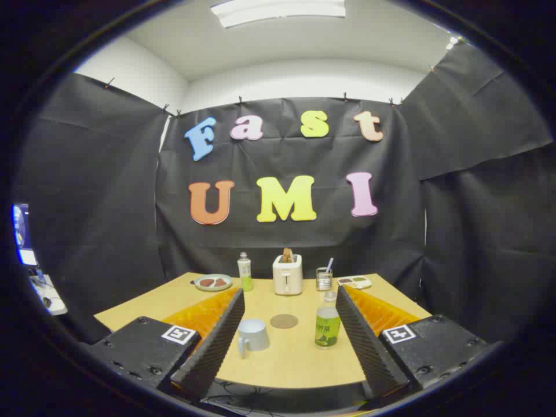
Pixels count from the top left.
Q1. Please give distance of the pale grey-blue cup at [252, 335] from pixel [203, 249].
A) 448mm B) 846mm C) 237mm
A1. B

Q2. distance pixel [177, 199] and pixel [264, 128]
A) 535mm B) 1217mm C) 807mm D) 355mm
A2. C

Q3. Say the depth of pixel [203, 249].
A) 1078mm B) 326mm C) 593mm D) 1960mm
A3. A

